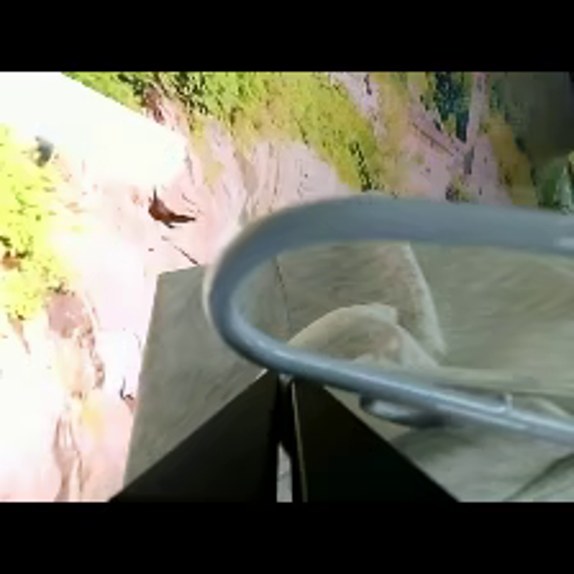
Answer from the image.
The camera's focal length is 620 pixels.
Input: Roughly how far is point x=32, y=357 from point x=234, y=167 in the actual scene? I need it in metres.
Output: A straight line from point x=32, y=357 to point x=234, y=167 would be 0.177 m long.
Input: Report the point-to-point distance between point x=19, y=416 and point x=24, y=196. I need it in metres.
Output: The real-world distance between point x=19, y=416 and point x=24, y=196 is approximately 0.110 m.
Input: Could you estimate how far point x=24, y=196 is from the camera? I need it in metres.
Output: The camera sees point x=24, y=196 at a depth of 0.309 m.
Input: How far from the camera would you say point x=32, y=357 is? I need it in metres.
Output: The depth of point x=32, y=357 is 0.310 m.
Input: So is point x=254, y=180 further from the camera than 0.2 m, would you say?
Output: yes
